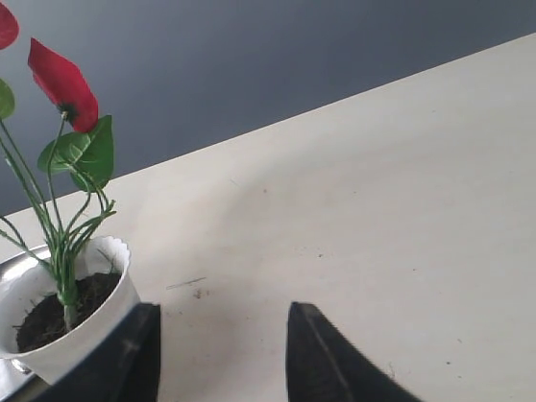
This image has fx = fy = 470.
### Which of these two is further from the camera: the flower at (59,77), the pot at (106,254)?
the flower

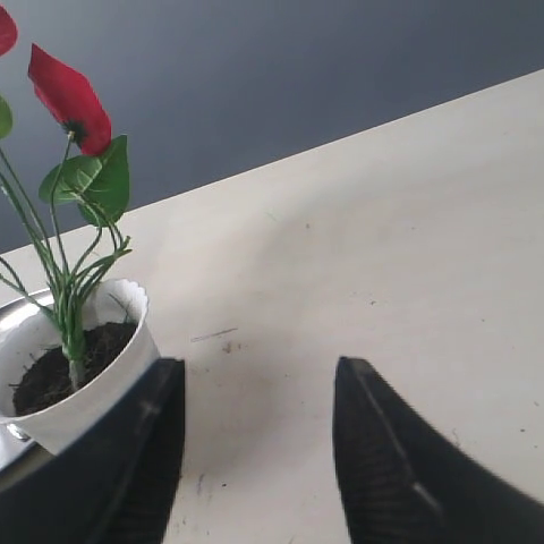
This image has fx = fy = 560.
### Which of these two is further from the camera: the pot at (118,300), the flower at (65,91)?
the flower

